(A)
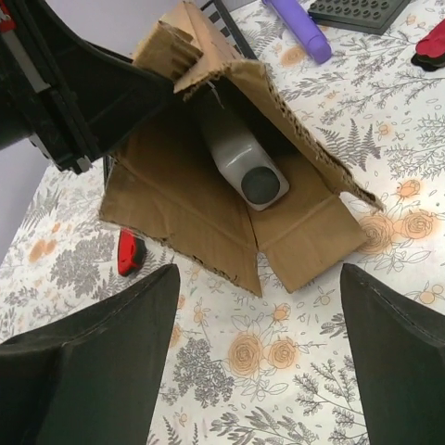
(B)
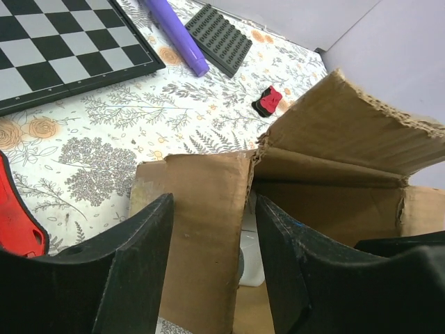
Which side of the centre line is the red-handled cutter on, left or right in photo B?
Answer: Left.
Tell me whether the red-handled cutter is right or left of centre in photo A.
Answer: Left.
